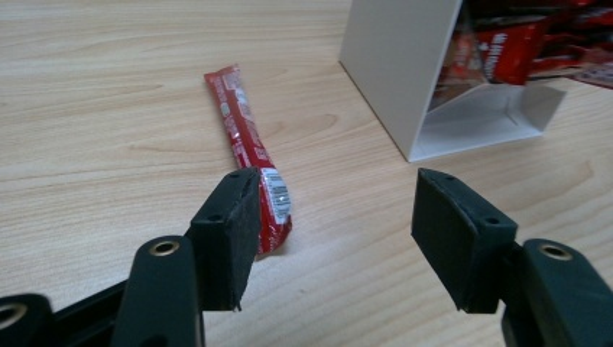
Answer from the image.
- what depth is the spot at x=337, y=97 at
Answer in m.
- 0.252 m
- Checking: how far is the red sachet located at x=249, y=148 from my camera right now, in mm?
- 191 mm
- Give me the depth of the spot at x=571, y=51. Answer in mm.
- 149 mm
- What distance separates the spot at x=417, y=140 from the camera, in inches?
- 9.1 in
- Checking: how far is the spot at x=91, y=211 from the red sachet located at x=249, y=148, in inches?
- 3.5 in
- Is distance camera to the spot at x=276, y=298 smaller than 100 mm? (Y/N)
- N
